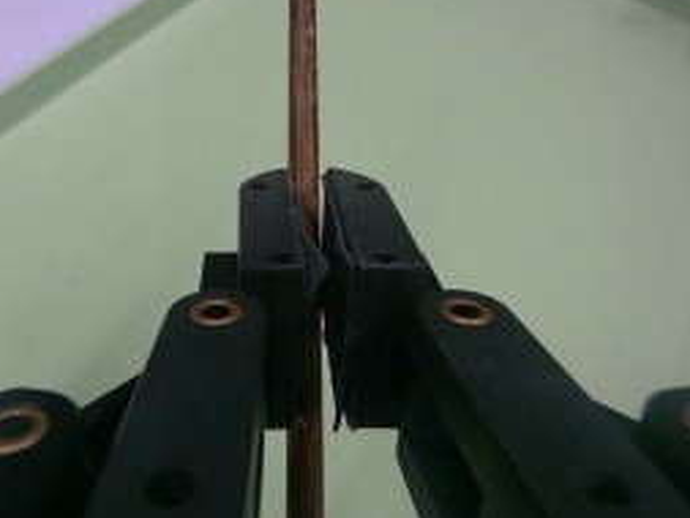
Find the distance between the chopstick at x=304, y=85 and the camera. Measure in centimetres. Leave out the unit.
11.9
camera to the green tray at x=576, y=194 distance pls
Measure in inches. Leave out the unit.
10.2
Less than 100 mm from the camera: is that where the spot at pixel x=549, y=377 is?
yes
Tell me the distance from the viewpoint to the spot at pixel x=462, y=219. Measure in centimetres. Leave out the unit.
23.7
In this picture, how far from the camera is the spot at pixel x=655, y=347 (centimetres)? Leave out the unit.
22.5
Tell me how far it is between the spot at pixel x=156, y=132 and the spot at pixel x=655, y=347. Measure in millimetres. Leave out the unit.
200
